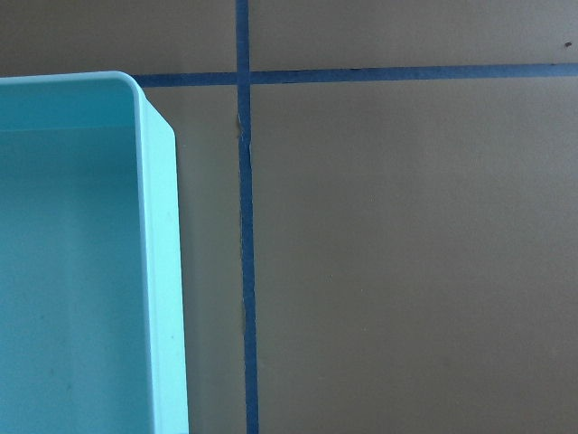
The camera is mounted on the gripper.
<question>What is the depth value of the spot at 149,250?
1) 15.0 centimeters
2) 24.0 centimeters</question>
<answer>2</answer>
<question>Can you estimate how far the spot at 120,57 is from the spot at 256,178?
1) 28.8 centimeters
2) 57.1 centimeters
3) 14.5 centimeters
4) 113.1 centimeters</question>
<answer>3</answer>
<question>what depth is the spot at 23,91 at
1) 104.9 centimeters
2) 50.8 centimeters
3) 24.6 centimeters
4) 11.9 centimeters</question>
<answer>3</answer>
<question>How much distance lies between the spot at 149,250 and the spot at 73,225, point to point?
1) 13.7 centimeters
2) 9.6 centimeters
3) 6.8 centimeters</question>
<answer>1</answer>
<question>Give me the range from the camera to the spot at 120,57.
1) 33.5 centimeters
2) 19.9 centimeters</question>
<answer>1</answer>
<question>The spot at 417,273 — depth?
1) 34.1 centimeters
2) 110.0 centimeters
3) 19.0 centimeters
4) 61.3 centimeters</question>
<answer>1</answer>
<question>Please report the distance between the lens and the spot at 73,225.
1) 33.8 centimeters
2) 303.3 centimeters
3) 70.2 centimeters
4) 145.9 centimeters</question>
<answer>1</answer>
